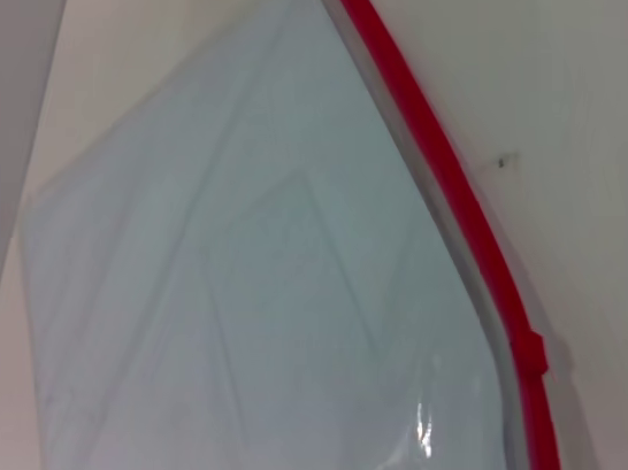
Operator: What's the range from the camera to pixel (x=295, y=388)?
Robot: 28.2 centimeters
Operator: If you stretched a string from pixel (x=56, y=16) straight to the red document bag at (x=265, y=289), how long would it be?
Robot: 33.2 centimeters
Operator: For this image, determine the depth of the red document bag at (x=265, y=289).
Robot: 30.3 centimeters
Operator: Need the camera-distance difference: pixel (x=56, y=16) minus pixel (x=299, y=385).
Robot: 24.1 centimeters
Operator: Please report the distance between the lens and pixel (x=401, y=271).
Robot: 26.1 centimeters
Operator: Give me the range from the camera to pixel (x=326, y=306).
Robot: 27.8 centimeters
Operator: I want to know how far pixel (x=272, y=415) is from the camera.
Robot: 28.7 centimeters
Operator: What distance separates pixel (x=32, y=218) from the camera?
Robot: 44.3 centimeters
